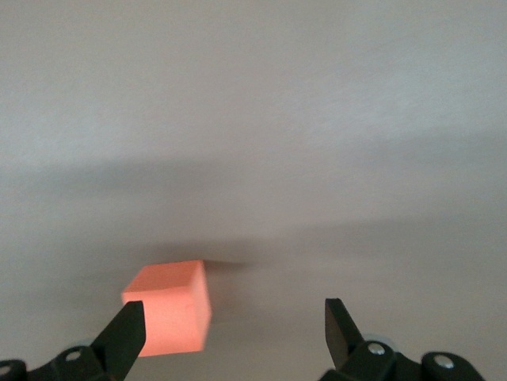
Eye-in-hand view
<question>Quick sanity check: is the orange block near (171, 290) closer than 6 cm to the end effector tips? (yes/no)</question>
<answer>no</answer>
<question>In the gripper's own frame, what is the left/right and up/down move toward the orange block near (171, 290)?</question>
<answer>left 5.7 cm, down 2.9 cm</answer>
